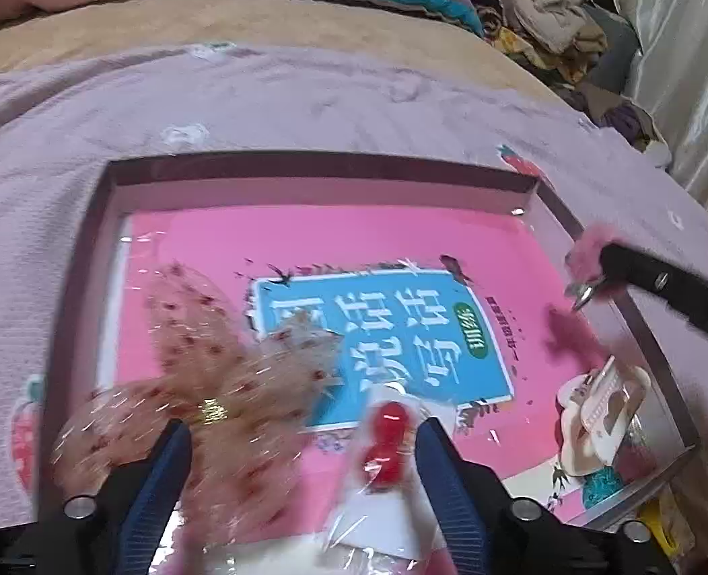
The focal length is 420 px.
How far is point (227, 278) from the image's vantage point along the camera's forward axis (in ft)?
0.663

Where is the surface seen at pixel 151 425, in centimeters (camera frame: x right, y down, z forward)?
(-6.6, 4.5, 11.9)

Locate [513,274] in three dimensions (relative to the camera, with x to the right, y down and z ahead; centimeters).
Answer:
(10.5, -1.0, 26.0)

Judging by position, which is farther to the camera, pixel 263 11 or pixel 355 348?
pixel 263 11

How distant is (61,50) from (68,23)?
0.831 feet

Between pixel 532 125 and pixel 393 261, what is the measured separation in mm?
376

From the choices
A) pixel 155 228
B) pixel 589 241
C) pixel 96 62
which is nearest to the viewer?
pixel 589 241

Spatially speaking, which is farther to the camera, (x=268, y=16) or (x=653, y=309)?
(x=268, y=16)

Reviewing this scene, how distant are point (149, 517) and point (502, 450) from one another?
15.7cm

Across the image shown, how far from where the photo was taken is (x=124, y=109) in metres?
0.284

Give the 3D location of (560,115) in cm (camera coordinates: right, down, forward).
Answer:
(33.4, -27.7, 56.3)

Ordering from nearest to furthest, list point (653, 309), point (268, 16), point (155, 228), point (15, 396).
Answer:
point (15, 396) → point (155, 228) → point (653, 309) → point (268, 16)

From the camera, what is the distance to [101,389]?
147 millimetres

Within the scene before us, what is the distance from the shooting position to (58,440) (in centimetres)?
10.5

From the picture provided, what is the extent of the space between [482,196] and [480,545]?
0.263 m

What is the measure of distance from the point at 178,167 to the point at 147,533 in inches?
7.79

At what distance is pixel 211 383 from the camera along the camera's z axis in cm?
13.3

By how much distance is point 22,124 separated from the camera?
0.825ft

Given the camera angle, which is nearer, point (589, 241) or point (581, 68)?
point (589, 241)

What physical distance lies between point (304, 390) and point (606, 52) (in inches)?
77.61

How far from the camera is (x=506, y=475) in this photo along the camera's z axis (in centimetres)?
16.6

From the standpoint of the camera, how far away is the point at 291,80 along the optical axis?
1.249 feet

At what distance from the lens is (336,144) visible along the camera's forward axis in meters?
0.306
